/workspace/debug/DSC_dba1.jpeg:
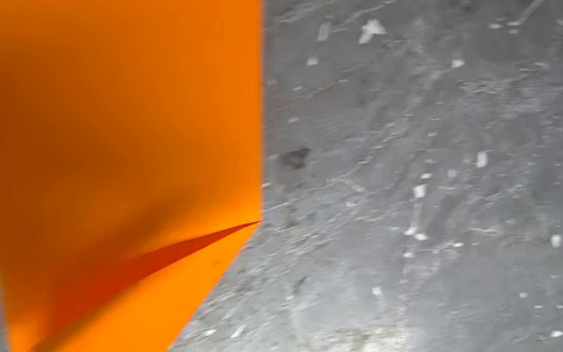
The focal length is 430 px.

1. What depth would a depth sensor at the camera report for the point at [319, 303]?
Approximately 19.2 cm.
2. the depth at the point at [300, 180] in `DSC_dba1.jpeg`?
Approximately 18.8 cm.
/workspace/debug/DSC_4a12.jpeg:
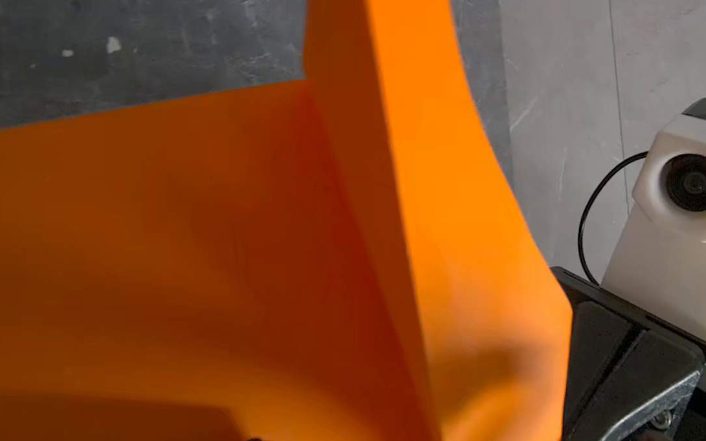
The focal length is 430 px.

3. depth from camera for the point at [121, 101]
Approximately 18.7 cm.
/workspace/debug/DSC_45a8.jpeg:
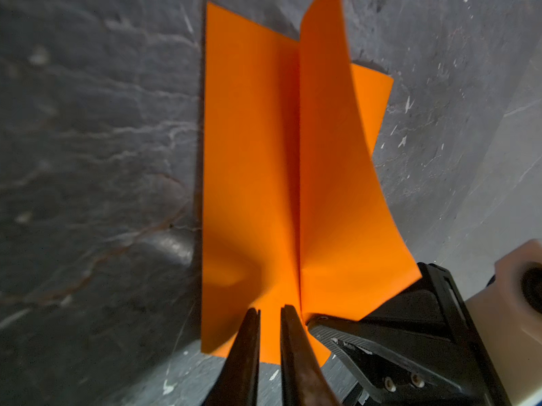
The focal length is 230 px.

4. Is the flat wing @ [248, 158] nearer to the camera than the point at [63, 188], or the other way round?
The point at [63, 188].
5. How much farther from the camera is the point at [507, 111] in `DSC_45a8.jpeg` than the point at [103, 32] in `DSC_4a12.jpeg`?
31.5 cm.
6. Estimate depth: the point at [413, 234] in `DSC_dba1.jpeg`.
Approximately 20.3 cm.
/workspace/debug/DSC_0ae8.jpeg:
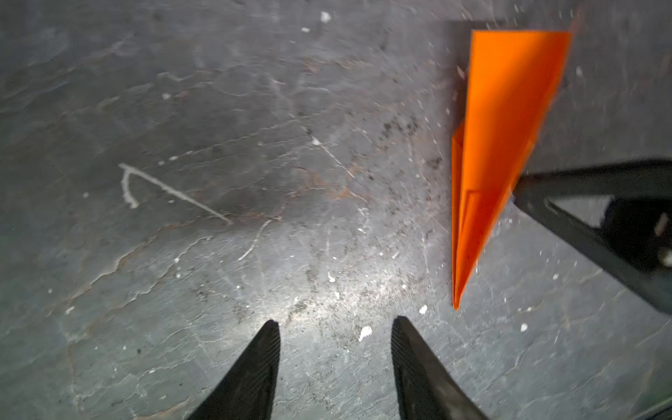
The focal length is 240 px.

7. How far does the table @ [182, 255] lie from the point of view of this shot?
Approximately 15.1 cm.
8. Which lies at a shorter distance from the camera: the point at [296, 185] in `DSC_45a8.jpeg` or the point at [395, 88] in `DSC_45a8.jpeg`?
The point at [296, 185] in `DSC_45a8.jpeg`.
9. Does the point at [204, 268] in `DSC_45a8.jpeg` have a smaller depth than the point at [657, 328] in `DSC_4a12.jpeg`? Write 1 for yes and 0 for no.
1
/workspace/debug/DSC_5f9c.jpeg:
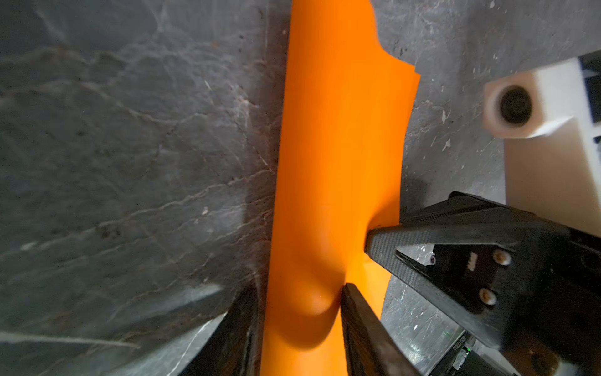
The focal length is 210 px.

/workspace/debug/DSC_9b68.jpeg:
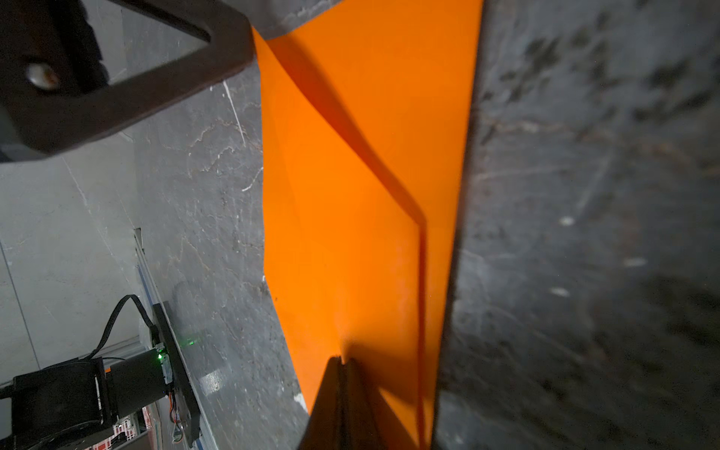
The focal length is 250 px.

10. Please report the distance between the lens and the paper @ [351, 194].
Approximately 8.0 cm.
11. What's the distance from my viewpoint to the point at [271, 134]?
Approximately 11.1 cm.
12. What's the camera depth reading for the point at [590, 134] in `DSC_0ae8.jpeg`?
Approximately 22.1 cm.
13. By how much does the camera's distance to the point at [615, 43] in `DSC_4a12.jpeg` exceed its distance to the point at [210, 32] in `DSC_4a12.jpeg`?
Approximately 41.8 cm.
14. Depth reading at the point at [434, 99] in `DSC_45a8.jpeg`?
Approximately 16.5 cm.
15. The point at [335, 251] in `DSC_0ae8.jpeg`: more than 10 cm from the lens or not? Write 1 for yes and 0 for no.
1
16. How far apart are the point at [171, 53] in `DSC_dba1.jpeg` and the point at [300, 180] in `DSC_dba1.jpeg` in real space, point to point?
Approximately 7.1 cm.
